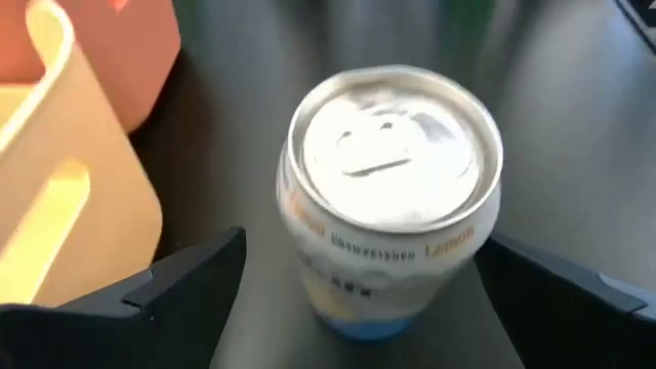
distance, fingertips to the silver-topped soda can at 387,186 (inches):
1.3
